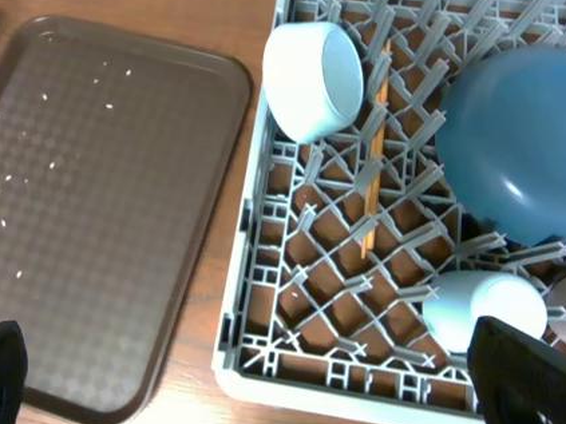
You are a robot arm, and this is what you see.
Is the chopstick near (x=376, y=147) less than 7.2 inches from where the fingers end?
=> no
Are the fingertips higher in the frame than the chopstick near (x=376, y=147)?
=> no
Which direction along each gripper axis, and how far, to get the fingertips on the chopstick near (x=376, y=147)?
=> 5.1 inches right, then 2.7 inches down, then 14.2 inches forward
